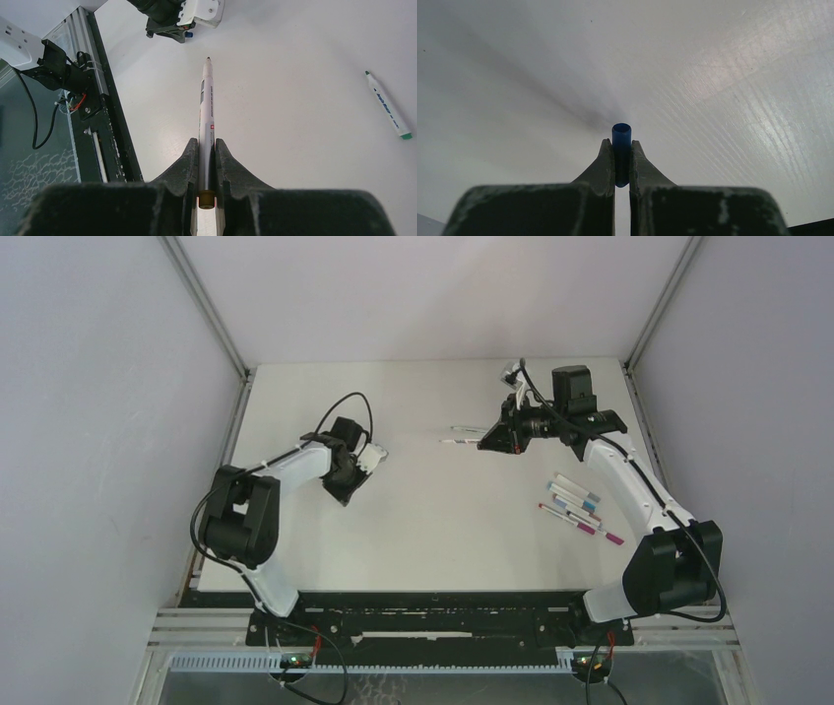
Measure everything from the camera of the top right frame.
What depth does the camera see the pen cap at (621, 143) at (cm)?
11.8 cm
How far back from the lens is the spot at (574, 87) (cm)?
13.7 cm
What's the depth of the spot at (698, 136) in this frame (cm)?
15.6 cm
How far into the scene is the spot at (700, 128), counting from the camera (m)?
0.151 m
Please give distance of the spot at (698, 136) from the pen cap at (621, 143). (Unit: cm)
6.7 cm
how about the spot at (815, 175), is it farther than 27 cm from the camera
no
